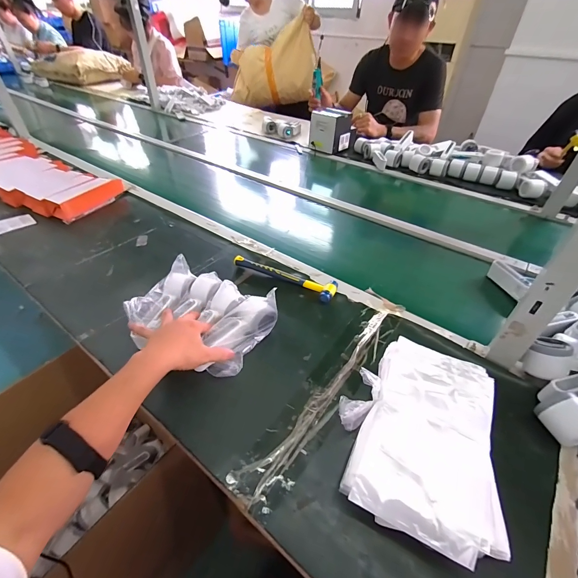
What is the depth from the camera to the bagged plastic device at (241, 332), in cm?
53.0
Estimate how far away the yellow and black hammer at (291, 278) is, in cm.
68.7
